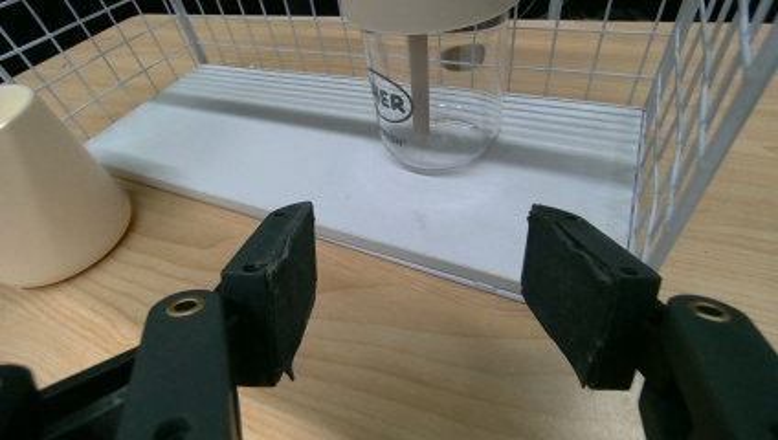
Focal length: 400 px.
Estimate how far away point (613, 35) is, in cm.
34.7
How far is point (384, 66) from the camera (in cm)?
19.0
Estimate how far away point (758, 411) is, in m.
0.049
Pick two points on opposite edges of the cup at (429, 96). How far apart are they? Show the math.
Physical span ~ 6.6 cm
Opposite edges: (376, 103), (503, 87)
Apparent span = sqrt((503 - 376)**2 + (103 - 87)**2) = 128 px
